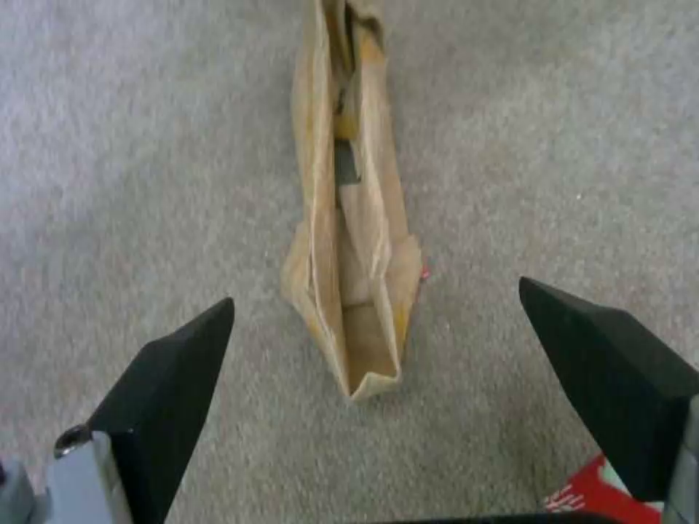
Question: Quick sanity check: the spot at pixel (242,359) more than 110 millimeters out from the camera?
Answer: Yes.

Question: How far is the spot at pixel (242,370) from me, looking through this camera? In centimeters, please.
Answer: Roughly 19.6 centimeters from the viewpoint.

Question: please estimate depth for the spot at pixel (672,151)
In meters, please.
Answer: Roughly 0.226 meters.

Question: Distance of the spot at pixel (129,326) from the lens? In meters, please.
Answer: The spot at pixel (129,326) sits about 0.206 meters away.

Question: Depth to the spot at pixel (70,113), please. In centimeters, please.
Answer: It's 25.7 centimeters away.

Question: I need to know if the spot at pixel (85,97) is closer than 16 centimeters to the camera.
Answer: No.

